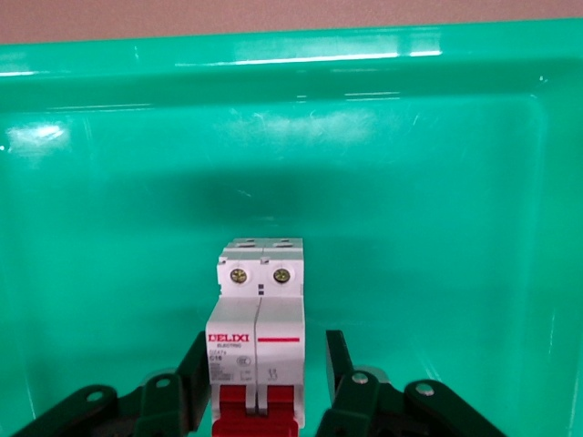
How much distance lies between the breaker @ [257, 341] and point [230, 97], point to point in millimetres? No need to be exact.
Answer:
111
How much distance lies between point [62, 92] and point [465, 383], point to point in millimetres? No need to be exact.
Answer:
258
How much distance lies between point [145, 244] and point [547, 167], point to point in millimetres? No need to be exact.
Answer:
208
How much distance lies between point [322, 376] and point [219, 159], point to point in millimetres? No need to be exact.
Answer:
135
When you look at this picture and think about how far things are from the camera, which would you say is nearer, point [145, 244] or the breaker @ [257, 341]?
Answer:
breaker @ [257, 341]
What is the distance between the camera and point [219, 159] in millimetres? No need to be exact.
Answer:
177
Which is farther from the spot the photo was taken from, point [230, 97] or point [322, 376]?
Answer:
point [322, 376]
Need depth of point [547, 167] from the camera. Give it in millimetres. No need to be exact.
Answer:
170
